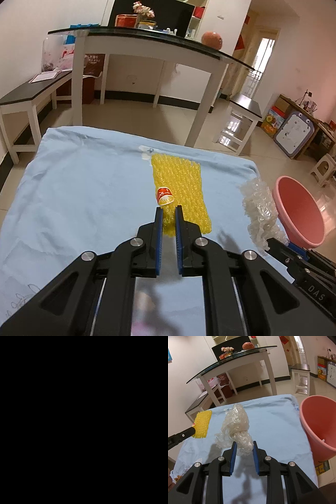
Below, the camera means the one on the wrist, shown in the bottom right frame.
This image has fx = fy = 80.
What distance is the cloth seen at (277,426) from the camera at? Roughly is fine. 22 cm
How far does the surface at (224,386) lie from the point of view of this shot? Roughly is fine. 160 cm
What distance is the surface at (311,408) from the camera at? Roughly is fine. 23 cm
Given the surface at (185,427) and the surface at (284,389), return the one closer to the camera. the surface at (185,427)
